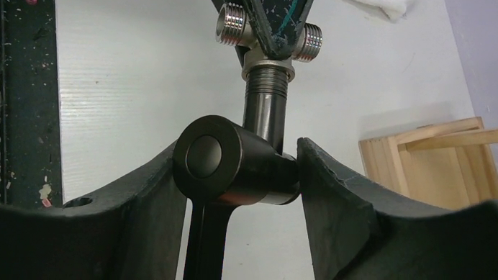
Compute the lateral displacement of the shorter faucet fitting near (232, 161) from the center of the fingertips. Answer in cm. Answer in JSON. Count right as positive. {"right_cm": -0.4}
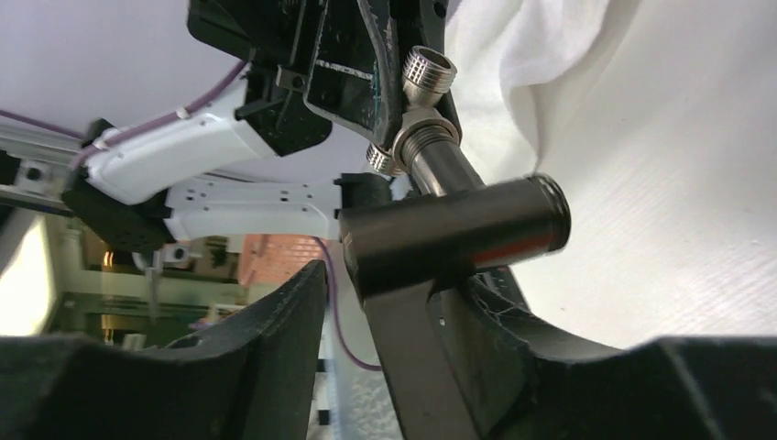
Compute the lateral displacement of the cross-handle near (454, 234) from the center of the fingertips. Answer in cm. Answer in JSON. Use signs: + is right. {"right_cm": 1.9}
